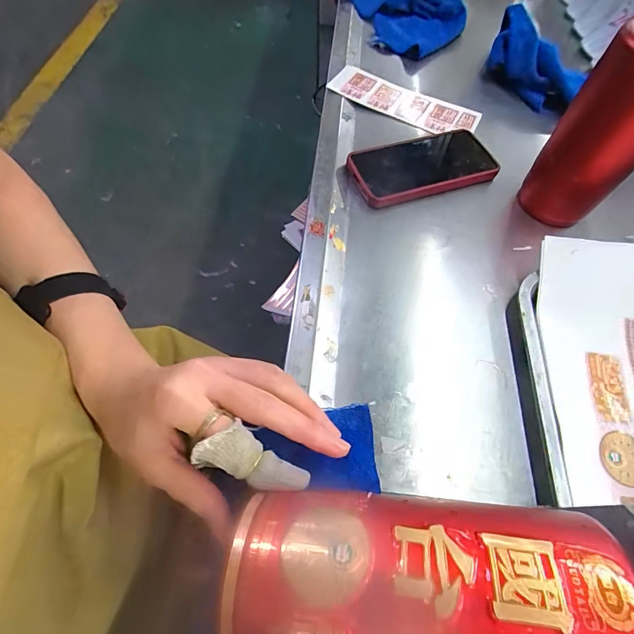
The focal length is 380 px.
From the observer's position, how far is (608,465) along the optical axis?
297 mm

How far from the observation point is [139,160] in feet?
4.898

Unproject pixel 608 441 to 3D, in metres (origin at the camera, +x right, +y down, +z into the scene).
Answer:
(0.234, 0.100, 0.305)

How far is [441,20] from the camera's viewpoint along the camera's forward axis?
63.1 centimetres

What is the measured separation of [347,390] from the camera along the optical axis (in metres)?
0.318

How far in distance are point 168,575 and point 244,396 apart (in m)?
0.236

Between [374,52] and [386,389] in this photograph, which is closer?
[386,389]

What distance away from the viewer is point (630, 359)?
34.2 cm

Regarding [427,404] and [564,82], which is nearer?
[427,404]

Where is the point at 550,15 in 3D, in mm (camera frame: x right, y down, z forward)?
(472, -608, 765)

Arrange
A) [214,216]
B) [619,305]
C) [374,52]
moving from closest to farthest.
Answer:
[619,305] < [374,52] < [214,216]

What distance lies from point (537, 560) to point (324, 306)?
9.57 inches

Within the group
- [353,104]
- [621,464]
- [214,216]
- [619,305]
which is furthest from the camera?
[214,216]

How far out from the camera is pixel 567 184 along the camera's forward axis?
39.2 cm

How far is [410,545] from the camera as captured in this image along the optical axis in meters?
0.161

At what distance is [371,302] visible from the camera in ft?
1.174

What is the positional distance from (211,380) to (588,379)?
31.8cm

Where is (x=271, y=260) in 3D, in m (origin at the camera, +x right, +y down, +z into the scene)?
(-0.150, -0.186, 1.263)

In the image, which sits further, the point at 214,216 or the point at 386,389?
the point at 214,216

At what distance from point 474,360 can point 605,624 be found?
0.219 metres

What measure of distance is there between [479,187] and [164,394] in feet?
1.327

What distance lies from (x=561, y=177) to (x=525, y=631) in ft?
1.307

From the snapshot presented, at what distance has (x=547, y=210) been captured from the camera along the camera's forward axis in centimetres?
42.8
